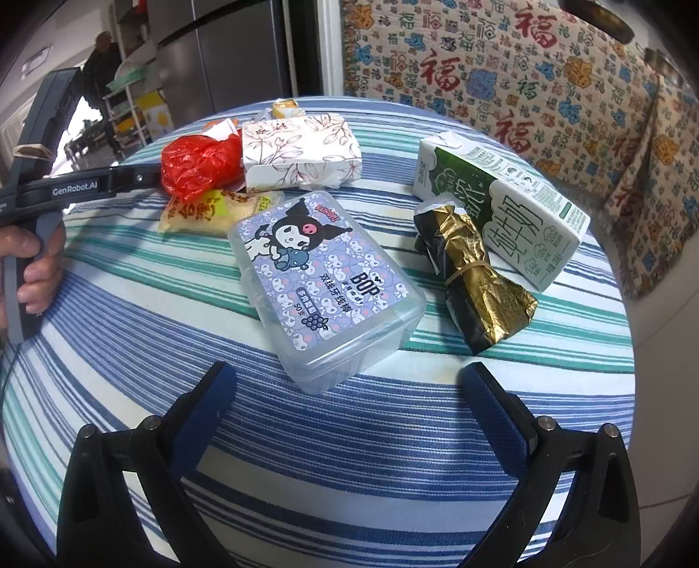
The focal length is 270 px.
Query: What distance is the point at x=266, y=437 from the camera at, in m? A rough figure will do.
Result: 0.10 meters.
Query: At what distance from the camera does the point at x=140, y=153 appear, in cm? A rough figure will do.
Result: 31 centimeters.
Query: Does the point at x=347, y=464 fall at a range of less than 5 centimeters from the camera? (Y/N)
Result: N.
